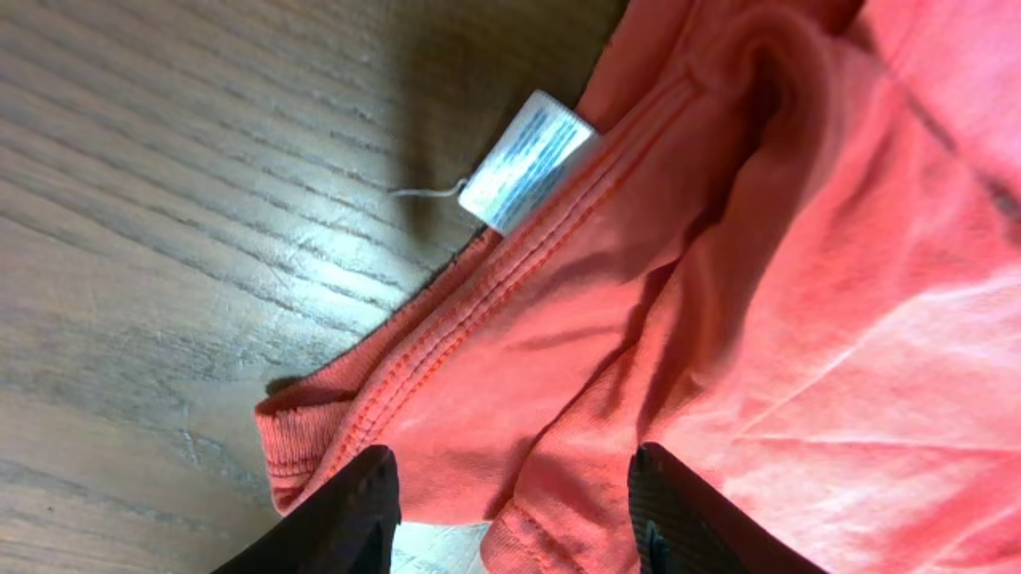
[INFO] the small white tag near <540, 149> aperture needed: 0.017 metres
